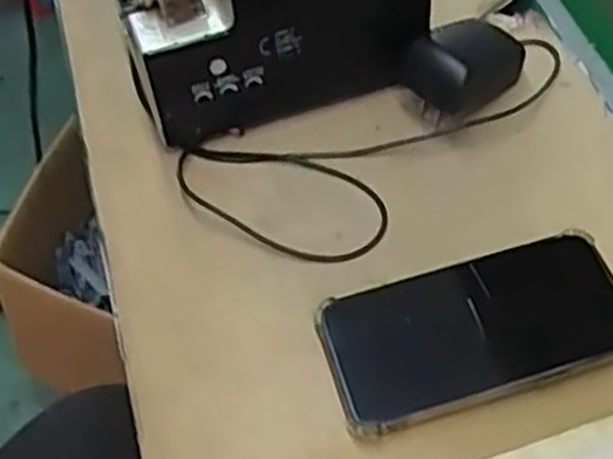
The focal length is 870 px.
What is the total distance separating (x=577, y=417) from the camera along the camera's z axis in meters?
0.431

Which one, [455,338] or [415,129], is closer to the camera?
[455,338]

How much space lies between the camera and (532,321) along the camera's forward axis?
46.1 cm

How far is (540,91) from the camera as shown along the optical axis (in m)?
0.566

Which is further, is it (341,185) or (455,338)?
(341,185)

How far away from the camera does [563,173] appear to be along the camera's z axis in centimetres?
53.0

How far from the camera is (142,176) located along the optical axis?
0.552 m

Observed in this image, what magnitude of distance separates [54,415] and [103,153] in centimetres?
18.7

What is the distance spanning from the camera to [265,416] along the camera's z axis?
0.447 m

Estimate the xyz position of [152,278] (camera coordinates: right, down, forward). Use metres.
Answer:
(-0.086, 0.027, 0.497)

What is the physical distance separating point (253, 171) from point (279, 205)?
37mm

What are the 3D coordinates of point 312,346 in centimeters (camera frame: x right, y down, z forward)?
(0.4, 6.4, 47.4)

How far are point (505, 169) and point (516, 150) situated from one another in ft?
0.056

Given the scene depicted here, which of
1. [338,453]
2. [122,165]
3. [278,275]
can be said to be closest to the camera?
[338,453]

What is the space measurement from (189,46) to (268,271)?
13.8 centimetres

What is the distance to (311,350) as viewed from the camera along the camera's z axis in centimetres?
47.2

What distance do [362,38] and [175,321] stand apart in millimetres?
220

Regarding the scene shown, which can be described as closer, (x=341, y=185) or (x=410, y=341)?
(x=410, y=341)

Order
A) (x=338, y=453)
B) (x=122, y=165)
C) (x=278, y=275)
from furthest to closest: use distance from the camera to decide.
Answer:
(x=122, y=165), (x=278, y=275), (x=338, y=453)

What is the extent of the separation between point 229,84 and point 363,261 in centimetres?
13.7

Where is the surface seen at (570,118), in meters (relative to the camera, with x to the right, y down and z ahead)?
(0.171, -0.072, 0.552)

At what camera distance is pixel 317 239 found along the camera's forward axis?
0.509 meters

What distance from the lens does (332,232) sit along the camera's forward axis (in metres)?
0.511
